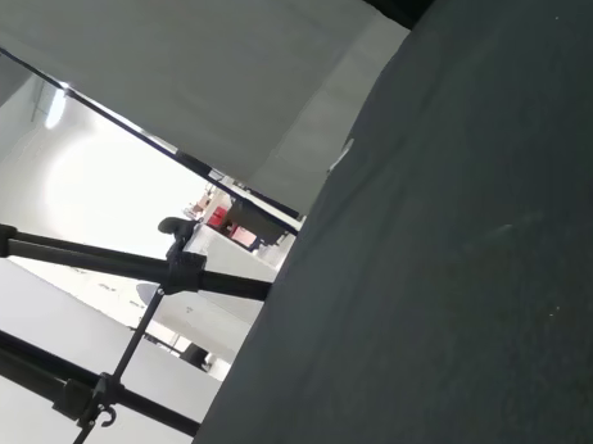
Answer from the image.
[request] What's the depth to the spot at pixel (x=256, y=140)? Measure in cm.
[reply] Close to 221.6 cm.
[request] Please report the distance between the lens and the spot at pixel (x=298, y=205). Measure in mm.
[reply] The spot at pixel (x=298, y=205) sits about 2317 mm away.
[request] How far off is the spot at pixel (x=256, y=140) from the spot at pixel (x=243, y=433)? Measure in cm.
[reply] Roughly 179.2 cm in a straight line.
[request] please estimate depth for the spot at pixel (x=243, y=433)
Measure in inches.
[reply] 18.2 in from the camera.
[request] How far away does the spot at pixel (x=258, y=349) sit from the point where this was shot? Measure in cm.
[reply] Depth: 57.4 cm.
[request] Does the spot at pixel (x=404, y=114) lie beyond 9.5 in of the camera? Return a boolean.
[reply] true
